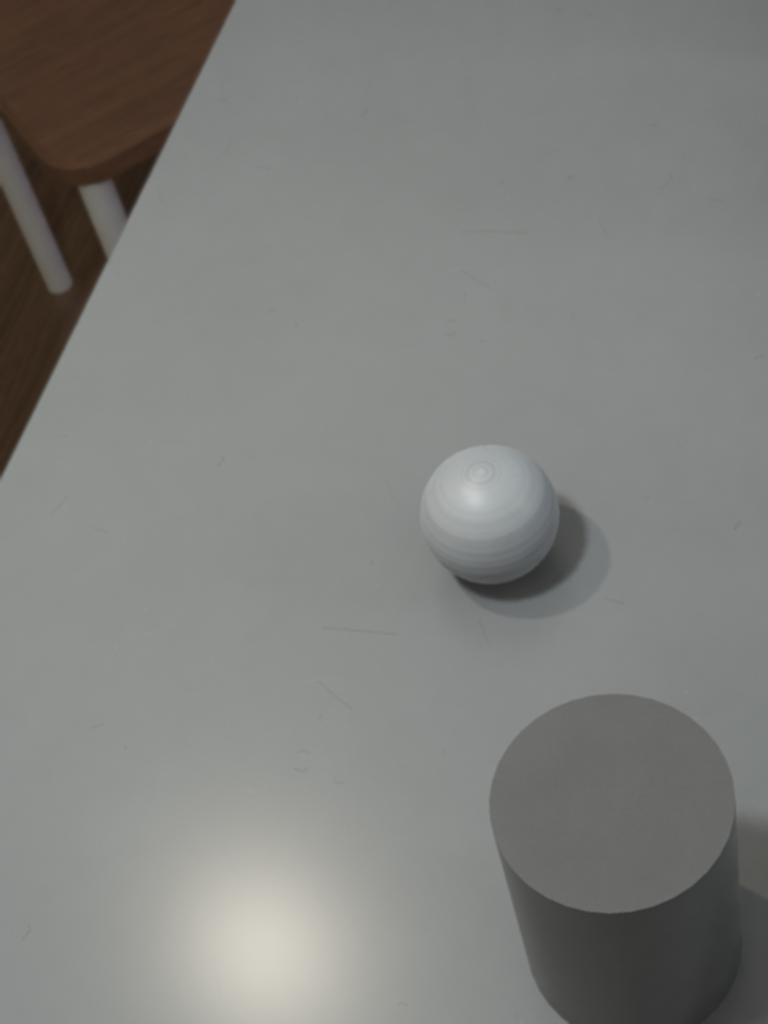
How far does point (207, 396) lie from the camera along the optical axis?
2.131 ft

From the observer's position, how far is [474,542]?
0.551m

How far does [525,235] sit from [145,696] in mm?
222

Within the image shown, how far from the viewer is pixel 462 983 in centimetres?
50.3

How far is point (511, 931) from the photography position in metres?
0.510

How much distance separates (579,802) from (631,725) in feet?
0.079

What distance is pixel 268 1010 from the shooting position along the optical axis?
50.8cm

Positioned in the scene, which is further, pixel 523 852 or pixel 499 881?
pixel 499 881

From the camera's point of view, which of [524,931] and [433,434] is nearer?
[524,931]

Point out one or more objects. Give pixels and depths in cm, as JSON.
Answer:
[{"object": "ball", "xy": [489, 514], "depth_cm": 54.9}]

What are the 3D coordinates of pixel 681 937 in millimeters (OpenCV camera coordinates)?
(71, 101, 439)

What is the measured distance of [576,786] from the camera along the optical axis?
1.451 ft

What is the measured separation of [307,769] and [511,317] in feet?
0.610

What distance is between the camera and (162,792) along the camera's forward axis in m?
0.556

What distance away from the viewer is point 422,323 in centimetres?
65.3

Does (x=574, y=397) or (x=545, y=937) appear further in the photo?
(x=574, y=397)

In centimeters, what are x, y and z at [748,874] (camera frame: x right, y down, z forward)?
(10.0, 10.0, 50.8)

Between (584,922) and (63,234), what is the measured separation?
179.7cm
